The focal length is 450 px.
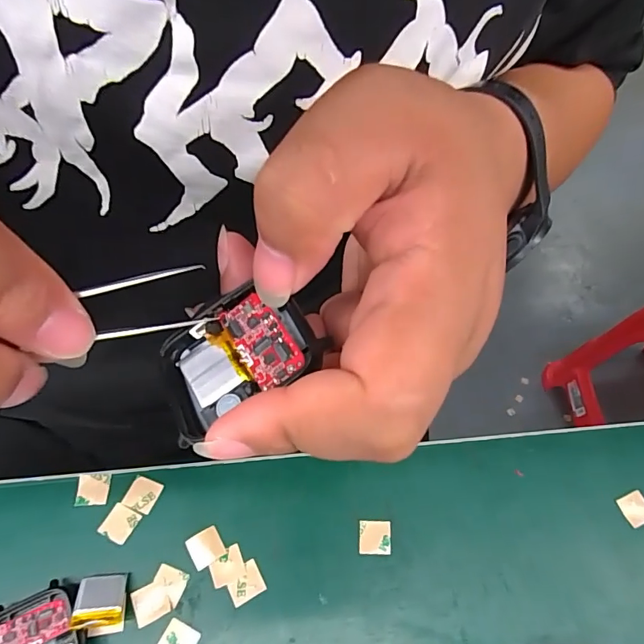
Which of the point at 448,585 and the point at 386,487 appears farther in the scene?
the point at 386,487

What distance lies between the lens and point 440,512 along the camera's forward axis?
0.22 meters

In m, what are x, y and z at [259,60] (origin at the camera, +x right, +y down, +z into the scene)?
(-0.020, -0.088, 0.161)

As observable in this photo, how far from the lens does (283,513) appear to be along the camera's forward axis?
22.1cm

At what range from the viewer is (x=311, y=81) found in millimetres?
169

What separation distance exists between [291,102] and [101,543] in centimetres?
21.3

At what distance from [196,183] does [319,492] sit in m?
0.16

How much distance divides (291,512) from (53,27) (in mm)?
209

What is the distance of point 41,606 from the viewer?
0.20 metres

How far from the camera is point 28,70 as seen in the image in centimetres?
16.1

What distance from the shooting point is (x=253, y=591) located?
0.20 meters

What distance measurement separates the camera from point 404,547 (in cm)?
21.0

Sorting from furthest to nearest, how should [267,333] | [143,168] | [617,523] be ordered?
[617,523] > [143,168] > [267,333]

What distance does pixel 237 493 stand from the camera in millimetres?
227

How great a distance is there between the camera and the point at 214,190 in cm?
20.0

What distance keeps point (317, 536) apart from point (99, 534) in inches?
4.13

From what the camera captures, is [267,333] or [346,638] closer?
[267,333]

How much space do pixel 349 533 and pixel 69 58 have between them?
0.22m

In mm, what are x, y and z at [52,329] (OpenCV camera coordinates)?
(-63, 2, 112)

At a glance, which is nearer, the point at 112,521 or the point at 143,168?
the point at 143,168

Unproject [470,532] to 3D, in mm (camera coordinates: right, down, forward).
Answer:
(75, 106, 214)

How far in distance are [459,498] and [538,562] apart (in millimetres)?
47

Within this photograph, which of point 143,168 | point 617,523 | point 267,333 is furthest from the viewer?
point 617,523
